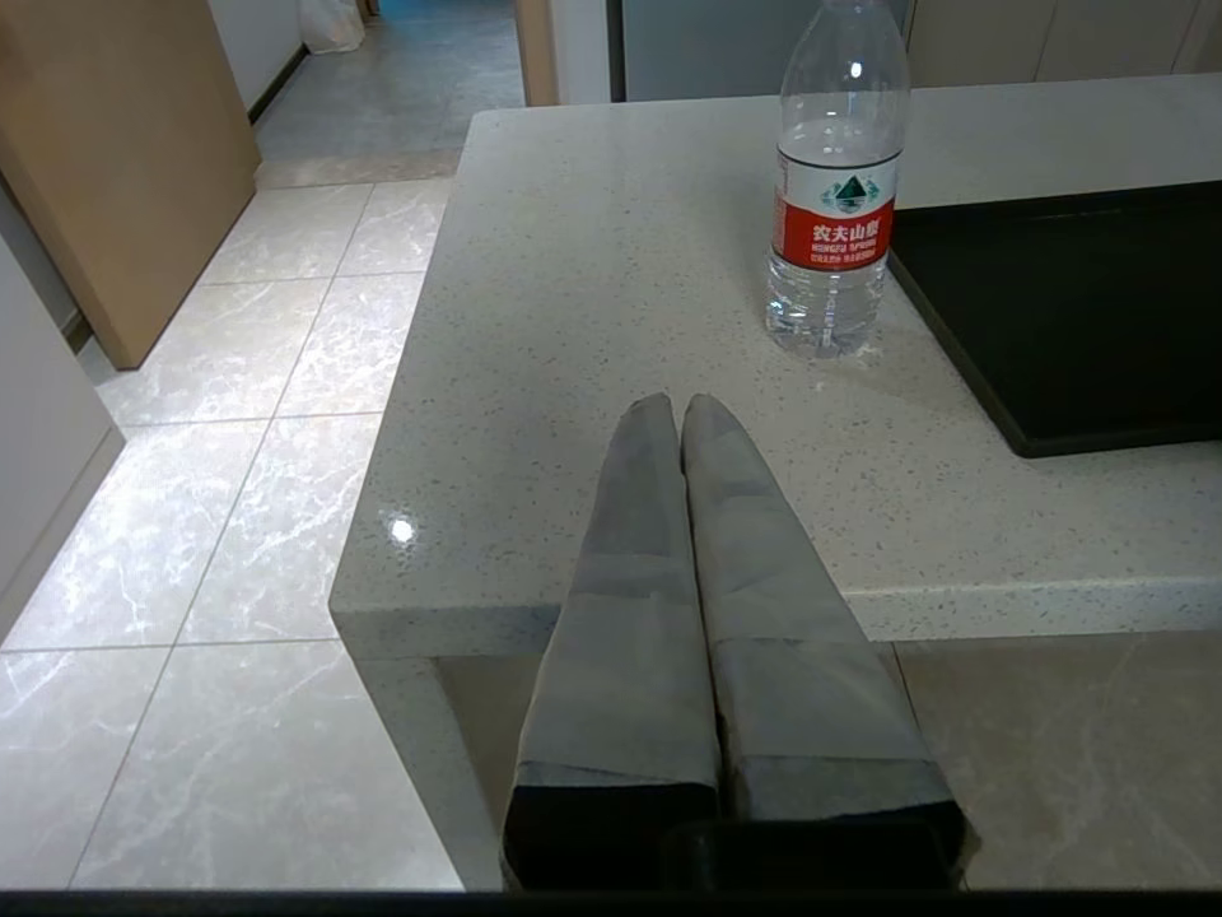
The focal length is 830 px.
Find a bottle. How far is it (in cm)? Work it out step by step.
Position in the image: (845, 91)
Endpoints: (778, 173), (895, 181)
Span in the image = √((895 − 778)² + (181 − 173)²) = 117 px
True span ≈ 6.1 cm
Depth = focal length × true span / span in the image = 830 × 6.1 / 117 = 43.3 cm
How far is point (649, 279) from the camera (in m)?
0.597
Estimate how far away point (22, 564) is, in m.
1.527
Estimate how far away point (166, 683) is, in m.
1.383
